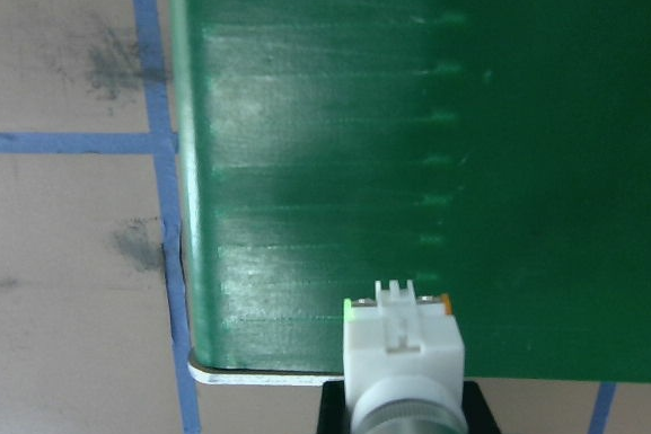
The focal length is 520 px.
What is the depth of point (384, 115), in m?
0.171
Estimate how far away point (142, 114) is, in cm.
23.8
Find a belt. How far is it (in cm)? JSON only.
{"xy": [469, 157], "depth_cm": 17.7}
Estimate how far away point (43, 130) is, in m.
0.241
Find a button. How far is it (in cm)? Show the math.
Pixel: (403, 393)
Opposite edges: (344, 396), (463, 384)
Span in the image = √((463 - 344)² + (396 - 384)²) = 120 px
Real span ≈ 3.0 cm
Depth = focal length · real span / span in the image = 520 · 3.0 / 120 = 13.0 cm
